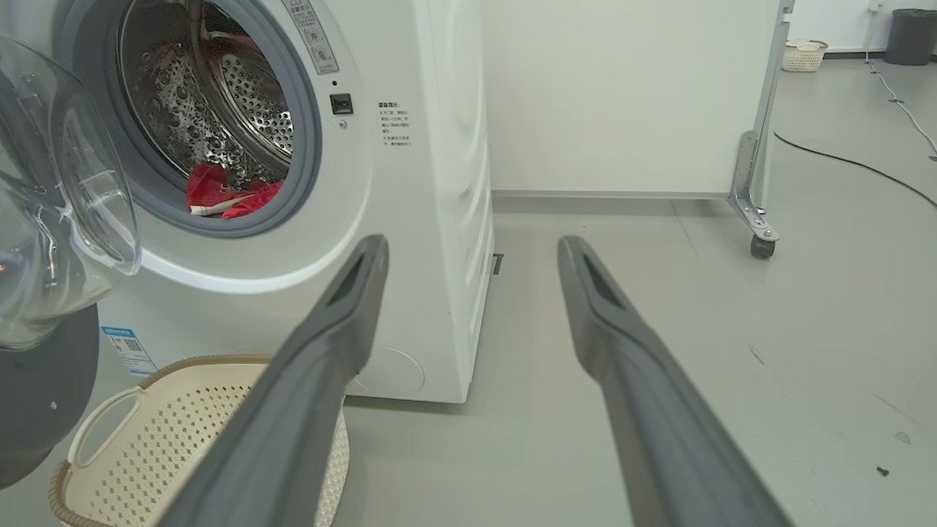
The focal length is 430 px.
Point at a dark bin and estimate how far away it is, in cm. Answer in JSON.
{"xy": [916, 26], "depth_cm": 200.3}
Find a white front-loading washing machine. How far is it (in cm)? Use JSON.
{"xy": [257, 18], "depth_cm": 42.3}
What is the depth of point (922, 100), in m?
1.663
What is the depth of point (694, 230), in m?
1.053
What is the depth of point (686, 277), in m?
0.905
